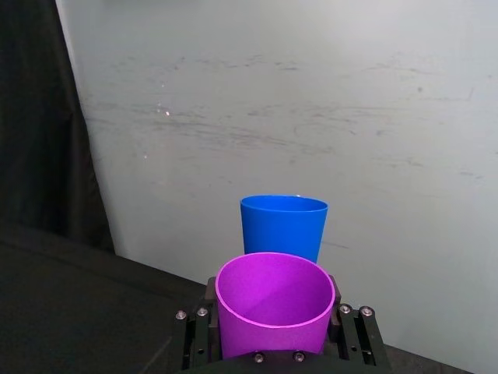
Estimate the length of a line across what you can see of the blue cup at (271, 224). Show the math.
Physical size ≈ 6.2 cm
Endpoints: (241, 220), (323, 231)
Apparent size = √((323 - 241)² + (231 - 220)²) = 83 px
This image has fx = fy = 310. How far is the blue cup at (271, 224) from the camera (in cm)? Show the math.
Distance = focal length × physical size / apparent size = 310 × 6.2 / 83 = 23.2 cm
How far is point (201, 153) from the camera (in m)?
0.684
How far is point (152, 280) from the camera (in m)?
0.422
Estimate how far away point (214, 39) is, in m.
0.585
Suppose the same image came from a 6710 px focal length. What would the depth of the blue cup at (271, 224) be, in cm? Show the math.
Distance = focal length × physical size / apparent size = 6710 × 6.2 / 83 = 501.2 cm
